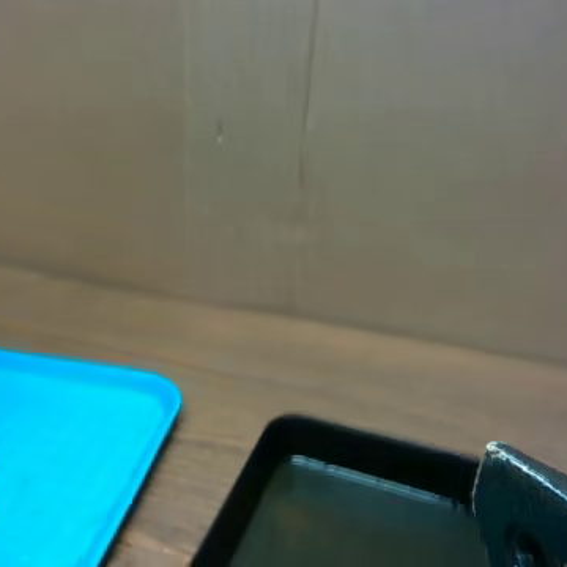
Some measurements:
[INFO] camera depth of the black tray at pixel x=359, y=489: 368 mm.
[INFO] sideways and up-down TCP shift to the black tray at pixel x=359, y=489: Right: 94 mm and down: 218 mm.
